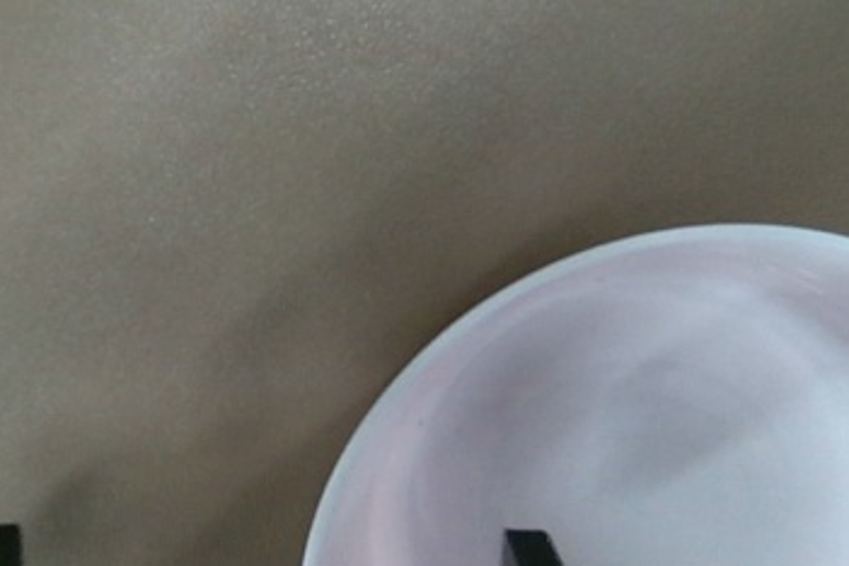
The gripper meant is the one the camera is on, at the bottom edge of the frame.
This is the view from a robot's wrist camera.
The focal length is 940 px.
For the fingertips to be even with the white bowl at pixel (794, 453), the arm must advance 0.8 centimeters.
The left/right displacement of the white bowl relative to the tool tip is 9.7 centimeters right.
